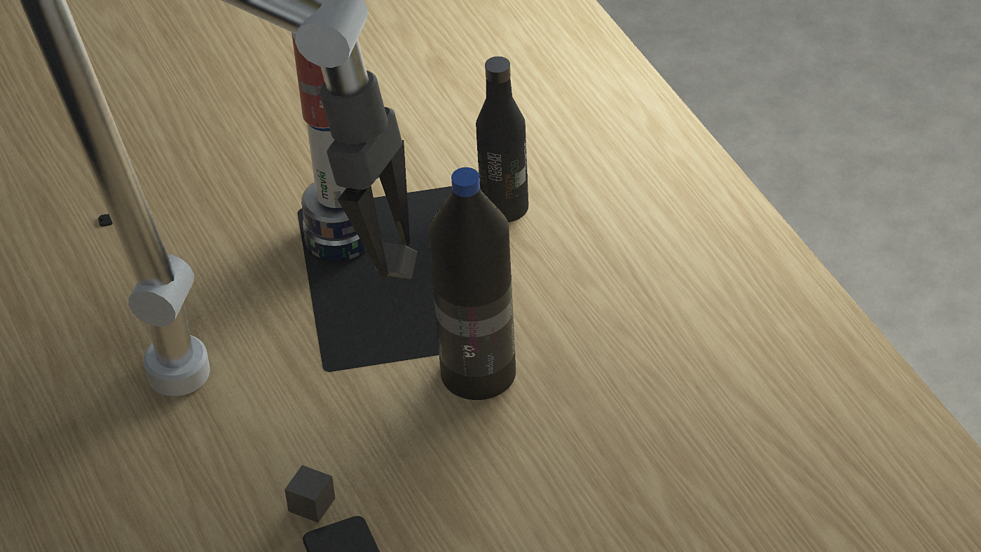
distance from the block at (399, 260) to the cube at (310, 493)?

0.9 feet

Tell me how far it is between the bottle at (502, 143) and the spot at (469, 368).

1.0 feet

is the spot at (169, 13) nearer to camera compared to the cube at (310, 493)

no

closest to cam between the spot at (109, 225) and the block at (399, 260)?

the block at (399, 260)

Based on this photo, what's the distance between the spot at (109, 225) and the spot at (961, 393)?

5.4 feet

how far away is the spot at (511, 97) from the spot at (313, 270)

1.1 feet

